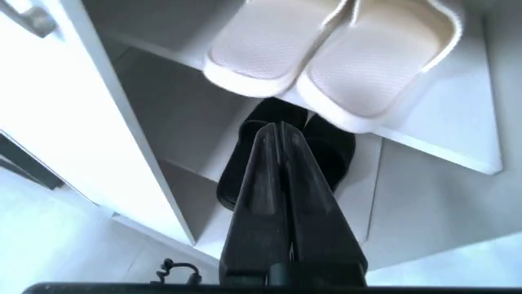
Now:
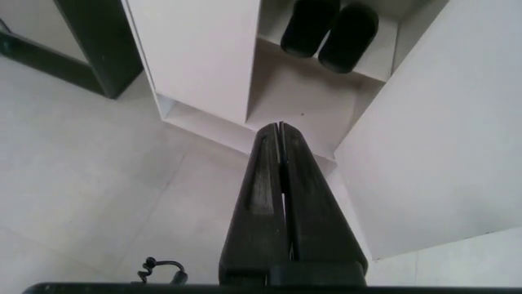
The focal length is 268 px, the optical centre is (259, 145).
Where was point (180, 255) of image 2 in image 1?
out of view
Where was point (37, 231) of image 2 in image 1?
out of view
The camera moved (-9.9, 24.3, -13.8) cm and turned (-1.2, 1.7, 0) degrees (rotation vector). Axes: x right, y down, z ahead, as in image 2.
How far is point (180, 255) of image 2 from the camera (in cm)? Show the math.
Same point in image 1: out of view, so can't triangulate
Depth by eye ≈ 77.6 cm
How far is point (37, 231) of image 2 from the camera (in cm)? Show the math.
Same point in image 1: out of view, so can't triangulate
Depth by eye ≈ 77.3 cm
